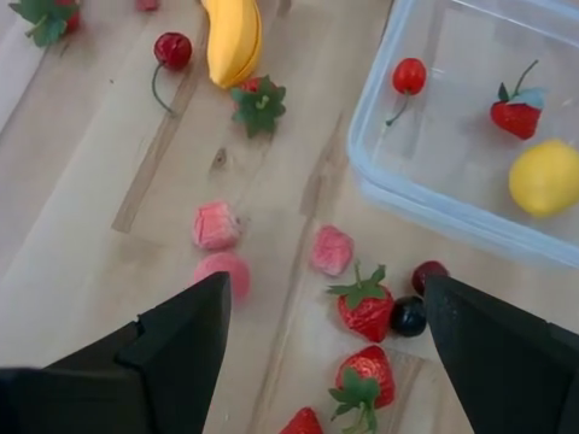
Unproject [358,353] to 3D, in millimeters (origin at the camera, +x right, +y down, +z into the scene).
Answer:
(38, 76, 214)

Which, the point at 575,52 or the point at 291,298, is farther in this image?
the point at 575,52

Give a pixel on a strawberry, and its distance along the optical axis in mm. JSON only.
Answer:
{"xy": [518, 115], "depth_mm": 272}

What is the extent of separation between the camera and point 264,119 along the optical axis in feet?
0.849

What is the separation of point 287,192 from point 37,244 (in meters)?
0.157

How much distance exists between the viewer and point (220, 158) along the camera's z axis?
0.870 ft

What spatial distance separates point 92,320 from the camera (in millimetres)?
226

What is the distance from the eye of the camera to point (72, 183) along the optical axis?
0.251m

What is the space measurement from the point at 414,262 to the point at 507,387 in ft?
0.607

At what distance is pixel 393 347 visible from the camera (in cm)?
23.3

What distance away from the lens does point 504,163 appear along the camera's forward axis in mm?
282

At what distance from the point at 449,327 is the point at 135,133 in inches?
9.45

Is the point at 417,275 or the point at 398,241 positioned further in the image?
the point at 398,241

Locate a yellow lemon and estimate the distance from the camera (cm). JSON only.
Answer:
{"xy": [548, 177], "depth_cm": 23.7}

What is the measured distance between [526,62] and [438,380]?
262mm

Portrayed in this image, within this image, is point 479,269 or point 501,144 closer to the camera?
point 479,269

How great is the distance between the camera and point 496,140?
288 mm

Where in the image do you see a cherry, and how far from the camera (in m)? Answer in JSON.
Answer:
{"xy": [408, 76], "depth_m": 0.274}

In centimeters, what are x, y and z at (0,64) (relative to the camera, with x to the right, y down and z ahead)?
(-20.3, -10.7, 27.5)

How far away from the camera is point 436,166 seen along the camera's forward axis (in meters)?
0.276
